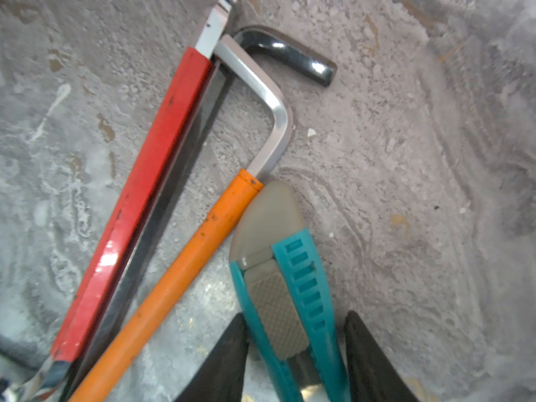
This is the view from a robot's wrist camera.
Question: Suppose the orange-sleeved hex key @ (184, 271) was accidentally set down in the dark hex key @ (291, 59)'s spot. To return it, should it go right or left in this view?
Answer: left

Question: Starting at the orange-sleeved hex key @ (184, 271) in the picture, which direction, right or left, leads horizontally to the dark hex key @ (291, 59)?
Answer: right

